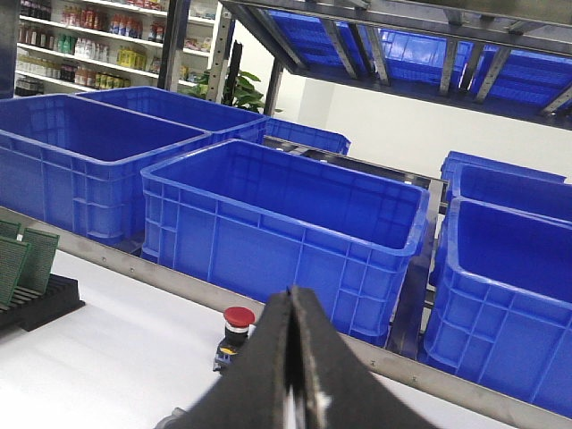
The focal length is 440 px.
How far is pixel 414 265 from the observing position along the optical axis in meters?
0.858

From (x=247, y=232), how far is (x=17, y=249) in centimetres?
28.7

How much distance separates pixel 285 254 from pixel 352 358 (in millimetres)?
548

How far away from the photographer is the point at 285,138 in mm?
2229

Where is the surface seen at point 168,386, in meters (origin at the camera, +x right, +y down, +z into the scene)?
(-0.129, 0.205, 0.499)

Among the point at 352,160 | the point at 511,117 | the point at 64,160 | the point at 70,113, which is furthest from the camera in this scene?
the point at 511,117

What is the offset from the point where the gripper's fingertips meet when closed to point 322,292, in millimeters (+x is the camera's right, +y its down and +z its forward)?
(52, 94, 509)

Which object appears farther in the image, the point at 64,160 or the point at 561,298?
the point at 561,298

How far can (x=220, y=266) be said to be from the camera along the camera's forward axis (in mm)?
679

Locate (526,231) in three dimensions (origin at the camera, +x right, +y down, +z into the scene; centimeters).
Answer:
(43.6, 4.9, 79.5)

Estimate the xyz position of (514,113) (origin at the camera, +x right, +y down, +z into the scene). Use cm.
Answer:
(112.2, -44.3, 215.6)

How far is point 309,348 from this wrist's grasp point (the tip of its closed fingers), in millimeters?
33

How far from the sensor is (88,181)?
720mm

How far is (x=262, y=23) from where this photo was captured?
1961 millimetres

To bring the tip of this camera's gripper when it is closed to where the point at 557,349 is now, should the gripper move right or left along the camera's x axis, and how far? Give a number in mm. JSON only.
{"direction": "right", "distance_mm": 321}

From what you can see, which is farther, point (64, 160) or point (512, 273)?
point (512, 273)

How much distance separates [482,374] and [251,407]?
59.9 cm

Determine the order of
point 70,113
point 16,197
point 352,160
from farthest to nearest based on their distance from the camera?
point 352,160 > point 70,113 > point 16,197

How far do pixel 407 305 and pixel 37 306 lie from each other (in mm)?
535

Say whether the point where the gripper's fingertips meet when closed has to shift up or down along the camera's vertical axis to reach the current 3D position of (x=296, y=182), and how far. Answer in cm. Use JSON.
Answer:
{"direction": "up", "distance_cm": 7.7}

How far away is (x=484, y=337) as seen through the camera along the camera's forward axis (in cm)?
55.4

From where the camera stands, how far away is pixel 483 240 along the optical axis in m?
0.825

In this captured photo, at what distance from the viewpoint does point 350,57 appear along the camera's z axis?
2.090 meters

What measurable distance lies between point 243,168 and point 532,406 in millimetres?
651

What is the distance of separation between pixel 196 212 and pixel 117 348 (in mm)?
214

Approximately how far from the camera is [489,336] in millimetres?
555

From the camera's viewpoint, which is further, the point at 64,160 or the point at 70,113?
the point at 70,113
